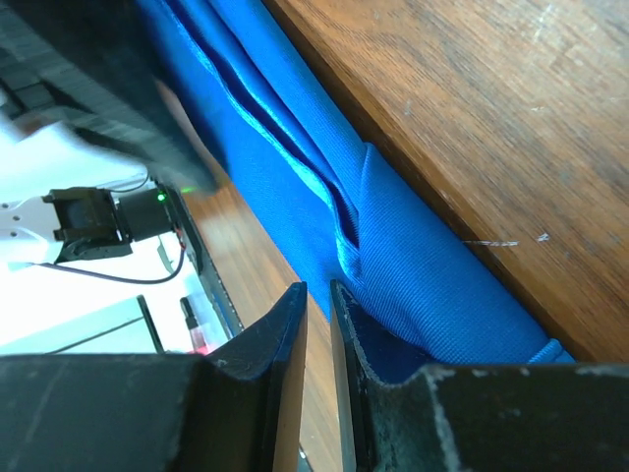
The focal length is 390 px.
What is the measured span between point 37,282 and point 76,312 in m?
0.325

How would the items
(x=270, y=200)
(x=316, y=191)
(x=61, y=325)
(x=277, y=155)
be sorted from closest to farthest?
(x=316, y=191), (x=277, y=155), (x=270, y=200), (x=61, y=325)

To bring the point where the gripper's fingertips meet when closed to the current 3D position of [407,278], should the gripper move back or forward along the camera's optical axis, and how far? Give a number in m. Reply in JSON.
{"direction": "back", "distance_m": 0.060}

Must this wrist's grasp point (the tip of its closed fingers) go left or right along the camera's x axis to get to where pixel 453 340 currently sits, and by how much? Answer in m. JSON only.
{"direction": "right", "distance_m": 0.030}

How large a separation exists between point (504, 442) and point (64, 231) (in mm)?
501

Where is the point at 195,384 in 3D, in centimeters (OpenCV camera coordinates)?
(-1.1, 1.2, 3.3)

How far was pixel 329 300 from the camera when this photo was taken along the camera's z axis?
0.490ft

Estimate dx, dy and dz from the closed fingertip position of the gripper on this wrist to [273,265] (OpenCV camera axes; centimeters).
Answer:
(-2.8, -0.3, 8.6)

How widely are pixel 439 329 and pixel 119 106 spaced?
148mm

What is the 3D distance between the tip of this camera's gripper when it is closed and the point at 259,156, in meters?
0.057

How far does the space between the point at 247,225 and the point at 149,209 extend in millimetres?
297

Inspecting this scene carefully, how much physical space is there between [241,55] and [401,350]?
10.7cm

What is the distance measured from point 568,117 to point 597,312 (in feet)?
0.114

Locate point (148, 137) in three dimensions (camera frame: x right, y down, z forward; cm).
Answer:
(-7.4, -4.5, 16.4)

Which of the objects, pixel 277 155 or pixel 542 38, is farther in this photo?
pixel 277 155

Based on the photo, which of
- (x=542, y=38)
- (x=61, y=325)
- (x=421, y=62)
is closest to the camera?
(x=542, y=38)

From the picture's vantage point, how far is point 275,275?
9.38 inches

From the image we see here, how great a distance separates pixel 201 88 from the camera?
16.4 centimetres

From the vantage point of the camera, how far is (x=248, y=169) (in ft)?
0.549

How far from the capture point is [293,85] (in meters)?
0.112

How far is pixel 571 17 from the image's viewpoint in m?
0.056

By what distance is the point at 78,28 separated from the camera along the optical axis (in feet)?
0.466

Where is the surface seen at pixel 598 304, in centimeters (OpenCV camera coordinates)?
(4.9, 1.1, 6.8)

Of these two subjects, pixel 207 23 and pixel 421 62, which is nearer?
pixel 421 62

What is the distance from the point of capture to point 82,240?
1.445 ft

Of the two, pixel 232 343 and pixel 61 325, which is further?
pixel 61 325

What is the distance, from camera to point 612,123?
5.6cm
